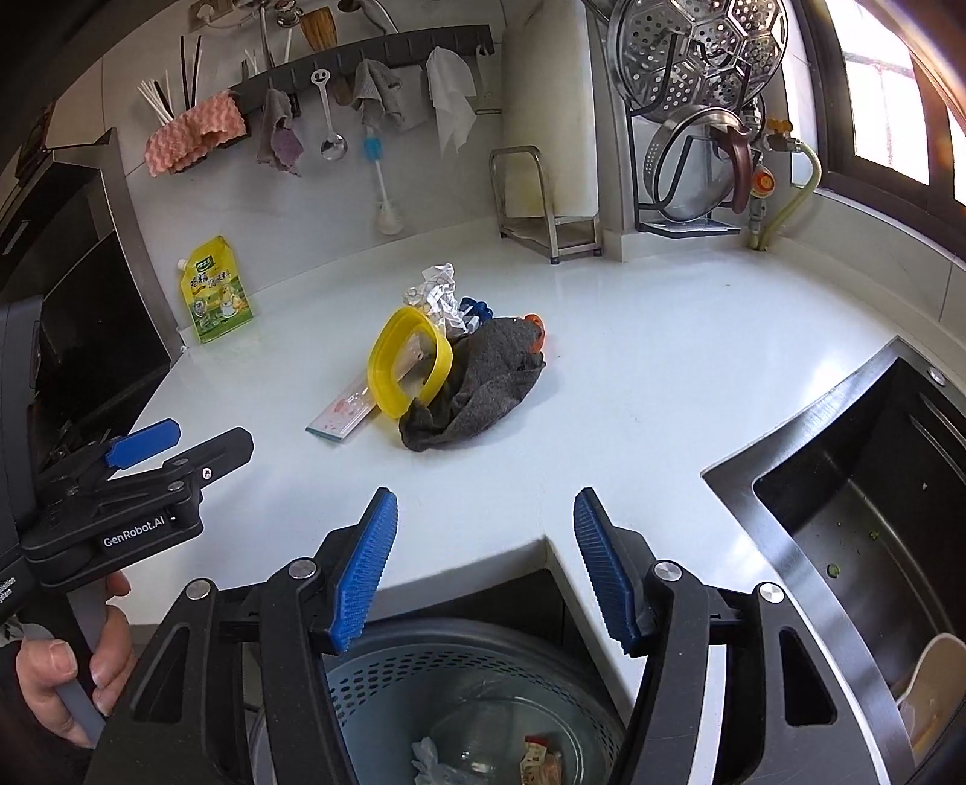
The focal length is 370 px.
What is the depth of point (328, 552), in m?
0.08
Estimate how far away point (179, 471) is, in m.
0.11
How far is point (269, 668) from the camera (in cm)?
4.5
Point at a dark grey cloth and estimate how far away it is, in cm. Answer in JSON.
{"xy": [494, 372], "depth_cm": 23.6}
